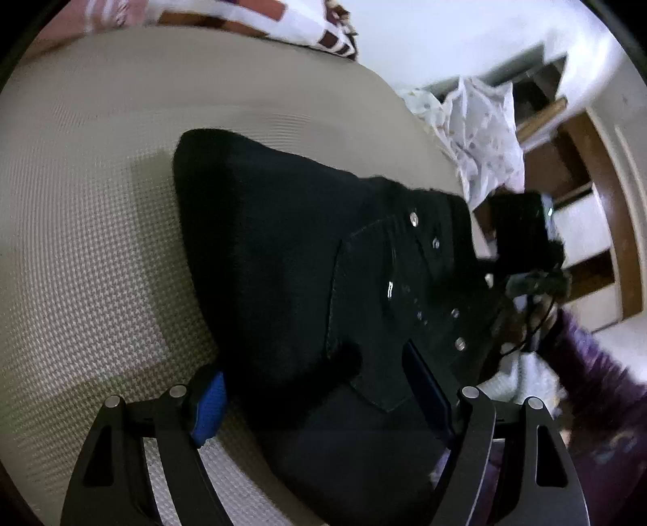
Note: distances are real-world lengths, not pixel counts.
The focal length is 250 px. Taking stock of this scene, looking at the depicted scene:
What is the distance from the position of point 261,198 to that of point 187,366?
8.5 cm

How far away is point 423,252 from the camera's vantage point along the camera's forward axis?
18.5 cm

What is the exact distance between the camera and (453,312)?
193 mm

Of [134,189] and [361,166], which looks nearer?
[134,189]

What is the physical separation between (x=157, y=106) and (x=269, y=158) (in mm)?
110

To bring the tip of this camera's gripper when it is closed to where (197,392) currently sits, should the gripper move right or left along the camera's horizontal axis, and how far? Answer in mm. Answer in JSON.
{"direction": "left", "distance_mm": 45}

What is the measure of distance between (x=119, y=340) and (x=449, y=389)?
0.446 ft

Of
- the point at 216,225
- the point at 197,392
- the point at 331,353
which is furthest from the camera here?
the point at 331,353

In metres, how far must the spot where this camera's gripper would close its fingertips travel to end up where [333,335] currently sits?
0.008

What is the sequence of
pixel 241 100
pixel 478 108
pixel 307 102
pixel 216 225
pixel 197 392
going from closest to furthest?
pixel 197 392 → pixel 216 225 → pixel 241 100 → pixel 307 102 → pixel 478 108

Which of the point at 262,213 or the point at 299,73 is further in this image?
the point at 299,73

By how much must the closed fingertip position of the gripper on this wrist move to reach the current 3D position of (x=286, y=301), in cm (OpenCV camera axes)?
(-1.7, -2.2, -2.2)

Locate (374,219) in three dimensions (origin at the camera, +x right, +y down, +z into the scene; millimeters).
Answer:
(33, -35, 158)

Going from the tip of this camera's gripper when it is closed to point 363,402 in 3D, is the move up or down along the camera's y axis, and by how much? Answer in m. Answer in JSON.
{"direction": "down", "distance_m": 0.040}

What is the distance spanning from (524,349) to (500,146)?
0.97 m

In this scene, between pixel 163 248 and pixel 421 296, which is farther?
pixel 421 296

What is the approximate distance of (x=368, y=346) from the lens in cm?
13.9

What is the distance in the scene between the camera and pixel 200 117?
5.45 inches

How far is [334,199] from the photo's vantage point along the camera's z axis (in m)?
0.14

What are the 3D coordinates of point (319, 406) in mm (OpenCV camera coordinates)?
(-3, 66, 111)

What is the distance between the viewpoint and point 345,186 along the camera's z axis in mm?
144

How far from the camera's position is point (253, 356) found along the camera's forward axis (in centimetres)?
9.6

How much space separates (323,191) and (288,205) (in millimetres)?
26

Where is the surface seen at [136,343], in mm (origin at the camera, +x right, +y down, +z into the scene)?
(-84, 32, 85)

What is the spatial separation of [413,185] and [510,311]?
219 millimetres

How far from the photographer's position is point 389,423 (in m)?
0.13

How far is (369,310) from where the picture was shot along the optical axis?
14.5 cm
